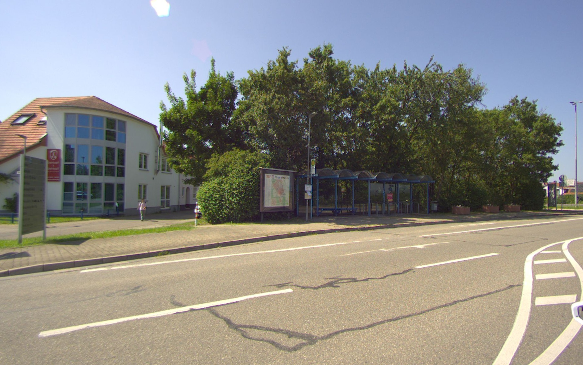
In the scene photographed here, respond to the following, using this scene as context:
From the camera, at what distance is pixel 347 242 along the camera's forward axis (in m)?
9.23

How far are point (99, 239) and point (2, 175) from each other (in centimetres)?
2040

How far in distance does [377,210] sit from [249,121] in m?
11.2

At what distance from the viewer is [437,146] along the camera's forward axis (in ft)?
74.0

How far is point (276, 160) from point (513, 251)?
10815 mm

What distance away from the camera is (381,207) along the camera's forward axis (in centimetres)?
1997

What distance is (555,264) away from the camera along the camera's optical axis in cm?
595

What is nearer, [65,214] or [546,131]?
[65,214]

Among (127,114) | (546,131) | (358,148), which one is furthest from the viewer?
(546,131)

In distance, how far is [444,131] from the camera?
81.1 ft

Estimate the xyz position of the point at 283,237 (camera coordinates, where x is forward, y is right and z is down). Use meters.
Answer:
(10.68, -0.28, 1.85)

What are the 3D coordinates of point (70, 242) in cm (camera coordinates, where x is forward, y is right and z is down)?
(799, -581, 153)

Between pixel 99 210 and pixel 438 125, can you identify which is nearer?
pixel 438 125

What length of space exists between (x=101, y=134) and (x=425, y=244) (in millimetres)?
25327

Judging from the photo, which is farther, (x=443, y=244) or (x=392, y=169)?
(x=392, y=169)

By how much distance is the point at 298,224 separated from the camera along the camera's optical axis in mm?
13150

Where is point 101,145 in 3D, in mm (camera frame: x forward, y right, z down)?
(24451, -15286, -2835)

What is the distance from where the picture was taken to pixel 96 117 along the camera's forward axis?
80.4 ft

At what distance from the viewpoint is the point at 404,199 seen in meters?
24.4

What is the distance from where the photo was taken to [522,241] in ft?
29.0

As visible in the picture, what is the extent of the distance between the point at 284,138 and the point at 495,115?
2598 centimetres

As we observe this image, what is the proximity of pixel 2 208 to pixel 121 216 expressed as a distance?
788 cm

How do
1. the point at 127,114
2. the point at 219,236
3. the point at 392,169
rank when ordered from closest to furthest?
the point at 219,236 → the point at 392,169 → the point at 127,114
